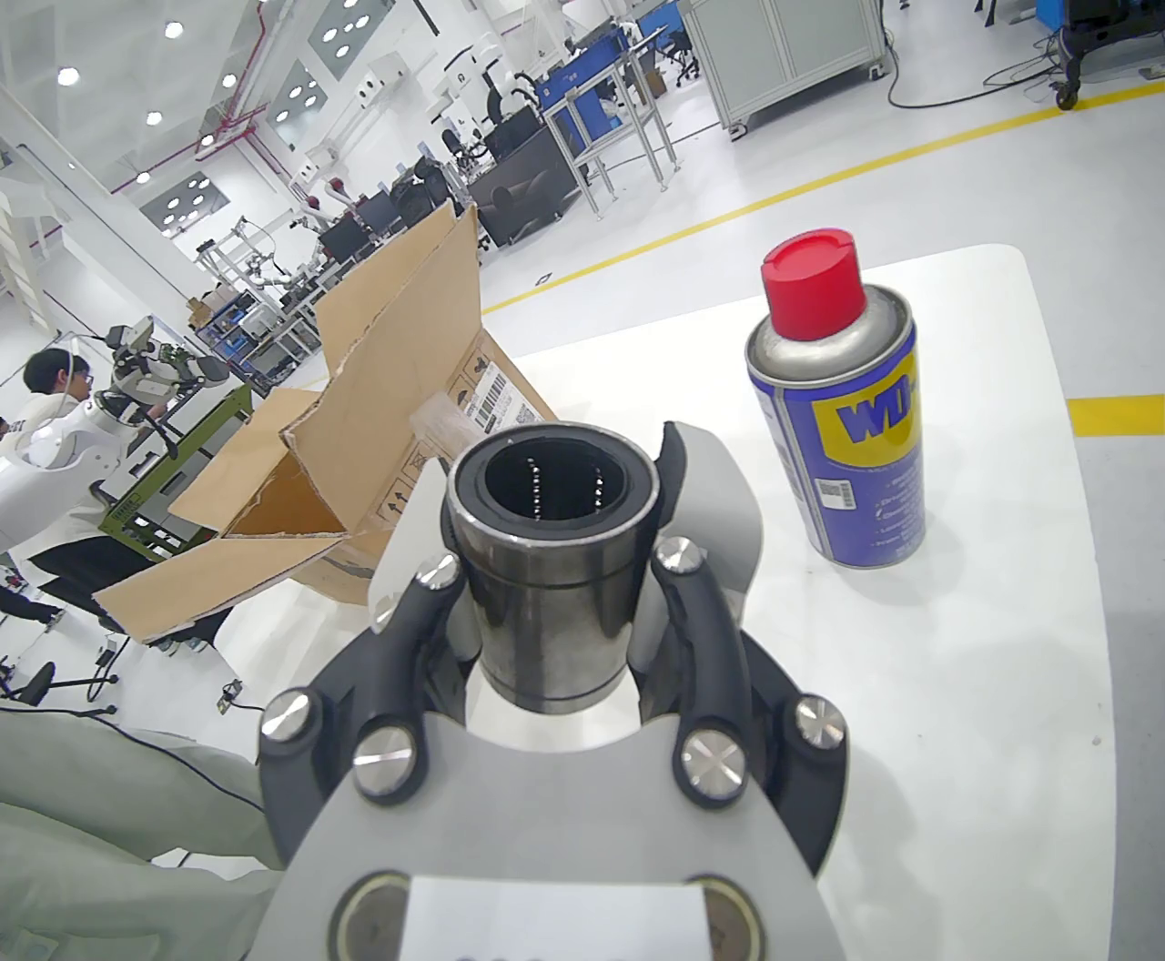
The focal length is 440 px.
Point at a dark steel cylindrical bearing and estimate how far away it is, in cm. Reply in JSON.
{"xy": [549, 562], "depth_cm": 8.8}
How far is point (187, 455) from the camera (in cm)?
165.1
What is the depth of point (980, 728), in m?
0.183
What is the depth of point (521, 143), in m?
3.883
